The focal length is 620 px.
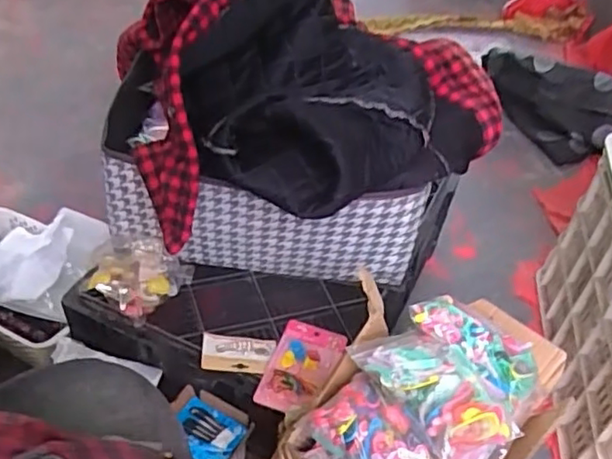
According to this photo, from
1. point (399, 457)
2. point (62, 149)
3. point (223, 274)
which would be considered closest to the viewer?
point (399, 457)

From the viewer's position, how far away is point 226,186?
2.341 feet

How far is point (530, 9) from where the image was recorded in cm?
196.2

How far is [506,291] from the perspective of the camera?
45.39 inches

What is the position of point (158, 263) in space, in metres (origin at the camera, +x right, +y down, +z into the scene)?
(-0.193, 0.045, 0.797)

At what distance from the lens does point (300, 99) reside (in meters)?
0.690

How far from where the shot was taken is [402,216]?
75.7 cm

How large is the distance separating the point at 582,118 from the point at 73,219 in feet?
3.827

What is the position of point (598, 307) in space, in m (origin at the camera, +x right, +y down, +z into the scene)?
(0.424, 0.116, 0.919)

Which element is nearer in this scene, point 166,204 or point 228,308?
point 166,204

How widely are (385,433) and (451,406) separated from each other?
0.220 ft

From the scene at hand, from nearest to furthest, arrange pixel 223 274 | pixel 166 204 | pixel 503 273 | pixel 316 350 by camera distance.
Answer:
pixel 166 204 < pixel 316 350 < pixel 223 274 < pixel 503 273

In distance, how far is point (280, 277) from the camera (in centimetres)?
86.6

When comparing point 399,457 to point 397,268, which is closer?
point 399,457

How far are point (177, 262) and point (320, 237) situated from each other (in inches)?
7.91

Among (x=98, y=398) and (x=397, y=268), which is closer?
(x=98, y=398)

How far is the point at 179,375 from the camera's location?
776mm

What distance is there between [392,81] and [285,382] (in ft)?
1.253

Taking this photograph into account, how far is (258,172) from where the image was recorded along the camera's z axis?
66.2 cm

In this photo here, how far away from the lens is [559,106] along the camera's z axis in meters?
1.534

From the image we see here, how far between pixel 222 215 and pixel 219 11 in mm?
227

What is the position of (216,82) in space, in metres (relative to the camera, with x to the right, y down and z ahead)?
(-0.102, -0.164, 0.719)

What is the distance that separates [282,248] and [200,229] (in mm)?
109
